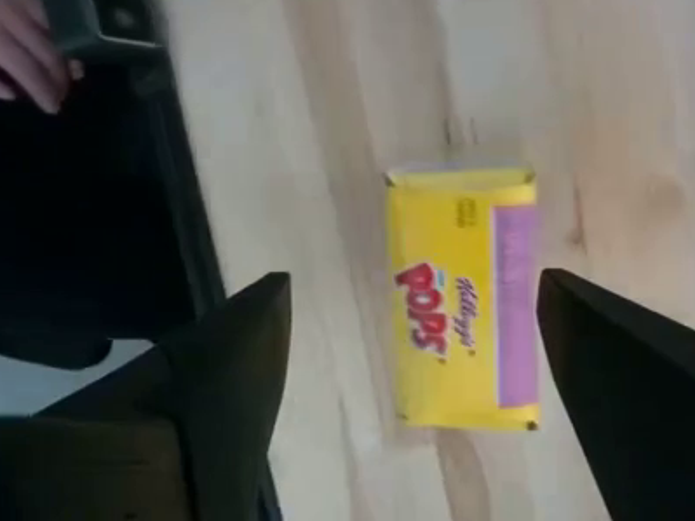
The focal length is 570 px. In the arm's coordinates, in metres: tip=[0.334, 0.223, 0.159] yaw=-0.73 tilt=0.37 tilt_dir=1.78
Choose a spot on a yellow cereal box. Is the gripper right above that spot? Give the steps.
Yellow cereal box: at (460, 208)
Where the gripper would land: (460, 261)
Offset right in the picture ≈ -0.001 m
Offset up in the picture ≈ 0.014 m
Picture right, in the arm's axes = (cos(yaw), sin(yaw)) = (cos(-0.73), sin(-0.73)) = (0.745, -0.667)
Picture up, in the arm's axes = (-sin(yaw), cos(yaw)) = (0.667, 0.745)
Move = offset right × picture right + offset up × picture up = -0.001 × (0.745, -0.667) + 0.014 × (0.667, 0.745) = (0.009, 0.011) m
Goal = tip + move = (0.334, 0.223) + (0.009, 0.011) = (0.343, 0.234) m
Distance to move = √(0.009² + 0.011²) = 0.014 m
Lined up (within 0.02 m)? 0.014 < 0.02, so yes
